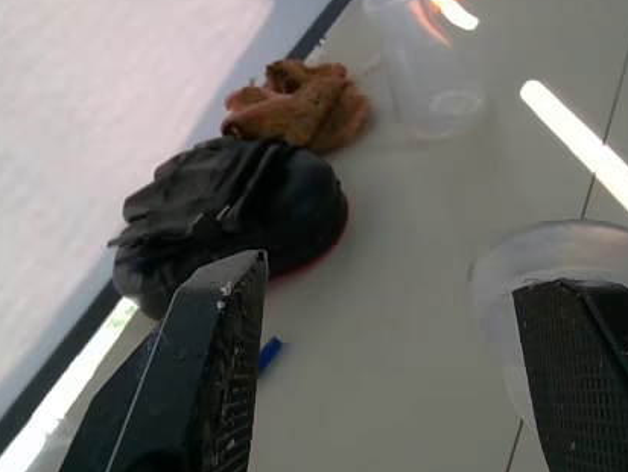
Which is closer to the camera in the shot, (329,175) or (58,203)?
(329,175)

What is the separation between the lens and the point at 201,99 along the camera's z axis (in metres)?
0.891

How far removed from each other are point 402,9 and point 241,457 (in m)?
0.471

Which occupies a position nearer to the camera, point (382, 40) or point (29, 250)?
point (382, 40)

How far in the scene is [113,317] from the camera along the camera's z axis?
0.791 meters

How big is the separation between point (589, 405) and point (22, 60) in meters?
0.769

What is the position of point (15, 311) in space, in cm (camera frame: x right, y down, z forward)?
(-35.5, 9.0, 72.4)

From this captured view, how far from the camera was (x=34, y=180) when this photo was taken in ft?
2.377

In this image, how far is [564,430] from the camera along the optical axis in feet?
0.276

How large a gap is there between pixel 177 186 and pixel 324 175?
0.148 m

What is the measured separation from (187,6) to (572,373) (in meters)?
0.882

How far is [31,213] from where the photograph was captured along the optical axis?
72.6 centimetres

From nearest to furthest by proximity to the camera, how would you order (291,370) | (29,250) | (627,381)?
1. (627,381)
2. (291,370)
3. (29,250)

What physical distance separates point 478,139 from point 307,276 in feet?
0.622

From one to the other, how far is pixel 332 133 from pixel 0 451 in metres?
0.543

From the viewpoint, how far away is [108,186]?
796 mm

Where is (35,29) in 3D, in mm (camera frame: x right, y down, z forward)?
(-331, -246, 714)

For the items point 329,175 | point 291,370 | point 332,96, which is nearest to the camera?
point 291,370

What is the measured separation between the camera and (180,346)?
0.069 metres

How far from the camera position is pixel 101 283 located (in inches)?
31.54

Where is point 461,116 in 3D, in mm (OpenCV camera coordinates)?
(132, -107, 534)

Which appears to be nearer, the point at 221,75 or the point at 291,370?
the point at 291,370

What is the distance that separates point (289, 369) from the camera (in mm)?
454
